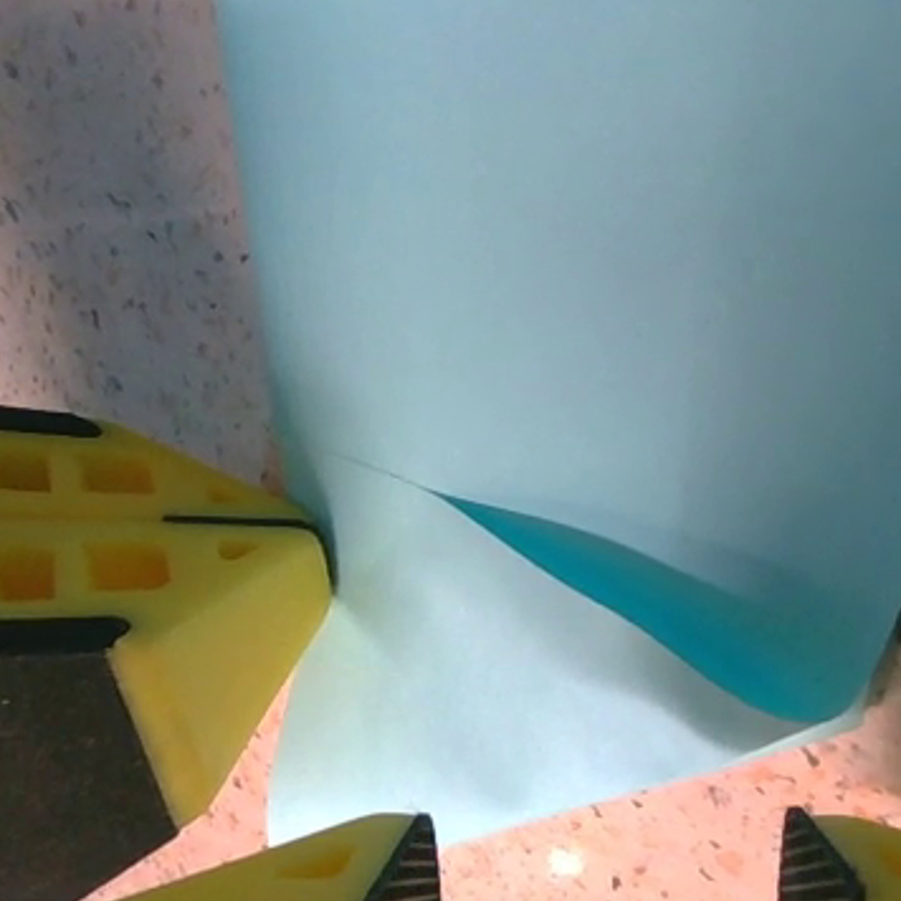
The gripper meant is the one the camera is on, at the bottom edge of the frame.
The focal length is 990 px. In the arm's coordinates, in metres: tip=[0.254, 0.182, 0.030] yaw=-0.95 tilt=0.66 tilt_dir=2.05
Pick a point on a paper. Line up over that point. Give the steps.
Paper: at (628, 168)
Where the gripper would land: (732, 746)
Error right in the picture ≈ -0.014 m
Error up in the picture ≈ 0.061 m
Picture right, in the arm's axes = (cos(yaw), sin(yaw)) = (cos(-0.95), sin(-0.95)) = (0.582, -0.813)
Picture up, in the arm's axes = (-sin(yaw), cos(yaw)) = (0.813, 0.582)
Move = error right × picture right + error up × picture up = -0.014 × (0.582, -0.813) + 0.061 × (0.813, 0.582) = (0.041, 0.047) m
Goal = tip + move = (0.254, 0.182) + (0.041, 0.047) = (0.295, 0.229) m
Distance to move = √(0.041² + 0.047²) = 0.062 m
Lined up before moving (within 0.02 m)? 0.062 ≥ 0.02, so no
